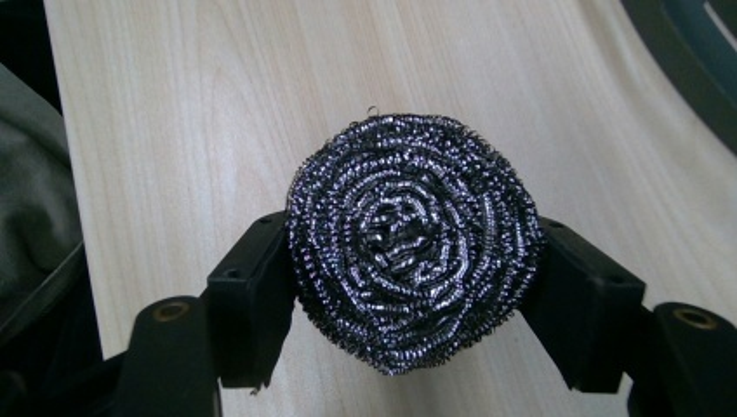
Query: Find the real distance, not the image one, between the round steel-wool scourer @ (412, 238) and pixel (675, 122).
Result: 14.1 cm
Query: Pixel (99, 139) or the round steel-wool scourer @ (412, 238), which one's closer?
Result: the round steel-wool scourer @ (412, 238)
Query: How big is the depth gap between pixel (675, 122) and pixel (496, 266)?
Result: 7.8 cm
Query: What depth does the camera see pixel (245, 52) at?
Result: 15.8 cm
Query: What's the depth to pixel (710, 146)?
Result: 14.2 cm
